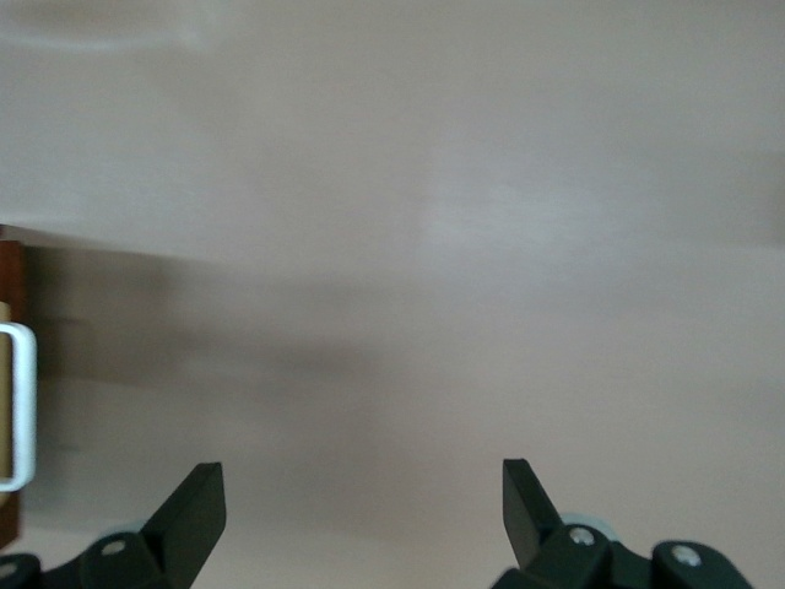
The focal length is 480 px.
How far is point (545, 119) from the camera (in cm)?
53.7
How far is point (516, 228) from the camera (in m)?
0.551
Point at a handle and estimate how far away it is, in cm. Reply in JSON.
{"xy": [22, 422], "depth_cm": 46.2}
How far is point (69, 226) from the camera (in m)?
0.589
